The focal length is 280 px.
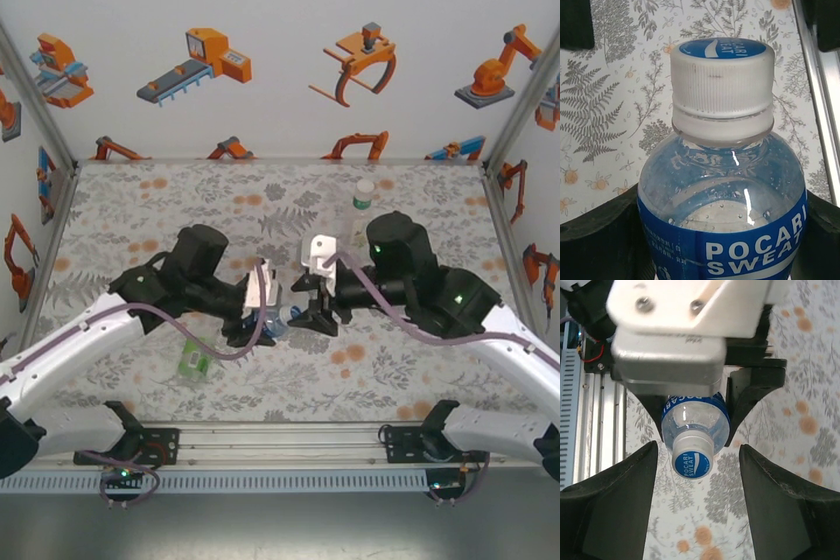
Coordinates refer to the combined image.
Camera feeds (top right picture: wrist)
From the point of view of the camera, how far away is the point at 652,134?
379 millimetres

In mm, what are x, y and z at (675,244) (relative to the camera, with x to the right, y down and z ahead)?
(-7, 30, 81)

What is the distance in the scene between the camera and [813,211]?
9.1 centimetres

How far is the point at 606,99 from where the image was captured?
1.315ft

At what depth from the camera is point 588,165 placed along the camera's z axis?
0.384m

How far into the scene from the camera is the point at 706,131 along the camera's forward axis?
0.075 metres

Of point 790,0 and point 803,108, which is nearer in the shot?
point 803,108

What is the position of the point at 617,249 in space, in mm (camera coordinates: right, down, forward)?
(-24, 32, 82)

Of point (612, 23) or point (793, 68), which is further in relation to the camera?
point (612, 23)

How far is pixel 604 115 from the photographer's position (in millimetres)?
396

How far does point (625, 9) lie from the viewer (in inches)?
16.84

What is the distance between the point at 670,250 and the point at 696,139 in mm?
34

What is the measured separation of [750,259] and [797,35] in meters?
0.371

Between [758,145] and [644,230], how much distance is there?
4.7 cm

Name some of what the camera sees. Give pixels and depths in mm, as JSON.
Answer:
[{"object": "white bottle cap", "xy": [722, 79], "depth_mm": 67}, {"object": "blue-labelled bottle", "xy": [722, 243], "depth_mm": 75}]

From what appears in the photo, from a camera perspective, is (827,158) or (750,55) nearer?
(750,55)

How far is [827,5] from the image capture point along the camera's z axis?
6.1cm

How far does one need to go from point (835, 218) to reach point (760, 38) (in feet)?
1.143
